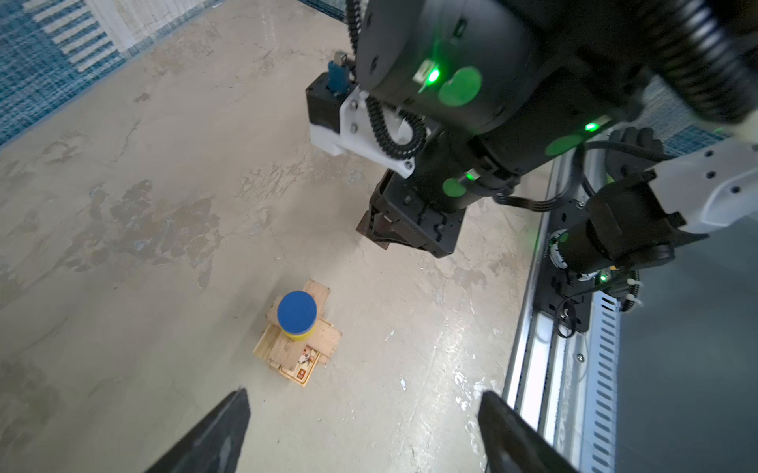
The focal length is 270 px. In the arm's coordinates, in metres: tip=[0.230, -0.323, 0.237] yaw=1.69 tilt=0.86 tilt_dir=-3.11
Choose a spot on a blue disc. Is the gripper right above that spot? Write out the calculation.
Blue disc: at (296, 312)
Where the gripper would land: (342, 355)
Gap right in the picture ≈ -0.039 m
Gap up in the picture ≈ 0.033 m
Picture right, in the arm's axes = (cos(yaw), sin(yaw)) = (cos(1.69), sin(1.69)) = (-0.119, 0.993)
Picture up, in the arm's axes = (-sin(yaw), cos(yaw)) = (-0.993, -0.119)
Move = gap right × picture right + gap up × picture up = -0.039 × (-0.119, 0.993) + 0.033 × (-0.993, -0.119) = (-0.028, -0.043) m
New position = tip + move = (0.230, -0.323) + (-0.028, -0.043) = (0.202, -0.366) m
Distance to move = √((-0.028)² + (-0.043)²) = 0.051 m
Lined up (within 0.02 m)? 0.051 ≥ 0.02, so no
